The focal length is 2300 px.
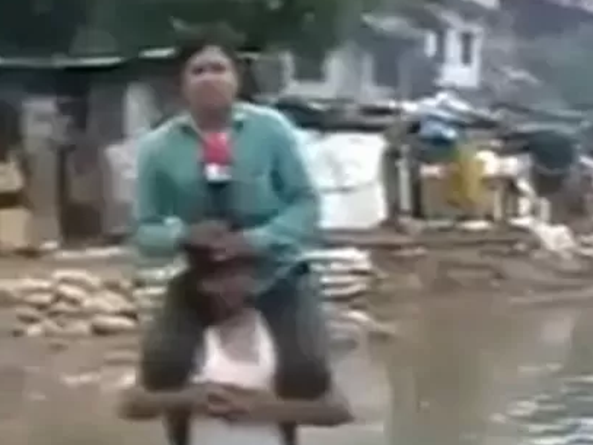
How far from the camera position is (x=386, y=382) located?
16.7m

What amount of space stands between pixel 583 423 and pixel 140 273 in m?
7.99

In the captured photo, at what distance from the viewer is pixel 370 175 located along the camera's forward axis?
28863mm

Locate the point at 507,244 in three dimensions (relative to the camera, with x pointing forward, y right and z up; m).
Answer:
(29.34, 2.69, -0.28)

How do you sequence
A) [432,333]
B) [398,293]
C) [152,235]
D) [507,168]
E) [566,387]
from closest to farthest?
[152,235], [566,387], [432,333], [398,293], [507,168]

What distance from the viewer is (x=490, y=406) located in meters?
14.7

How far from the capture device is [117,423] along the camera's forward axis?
14.0 meters

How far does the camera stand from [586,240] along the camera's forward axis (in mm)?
31768

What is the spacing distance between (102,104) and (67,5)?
8.78 feet

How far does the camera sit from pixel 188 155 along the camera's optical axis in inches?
190

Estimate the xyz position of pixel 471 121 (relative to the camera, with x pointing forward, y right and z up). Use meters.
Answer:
(33.95, 2.58, 1.48)

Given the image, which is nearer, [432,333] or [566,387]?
[566,387]

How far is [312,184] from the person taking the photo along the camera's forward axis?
4883 millimetres

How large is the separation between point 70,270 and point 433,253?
25.2ft

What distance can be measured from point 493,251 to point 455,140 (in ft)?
7.51

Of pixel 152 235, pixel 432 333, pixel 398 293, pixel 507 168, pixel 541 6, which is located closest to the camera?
pixel 152 235

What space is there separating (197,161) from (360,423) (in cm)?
895

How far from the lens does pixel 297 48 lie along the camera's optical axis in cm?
3009

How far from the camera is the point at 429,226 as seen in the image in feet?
95.2

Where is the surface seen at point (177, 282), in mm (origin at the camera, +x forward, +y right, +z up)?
(4839, -252, -126)

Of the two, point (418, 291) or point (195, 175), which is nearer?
point (195, 175)

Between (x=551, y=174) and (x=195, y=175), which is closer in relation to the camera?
(x=195, y=175)

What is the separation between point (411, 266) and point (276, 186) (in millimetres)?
22389
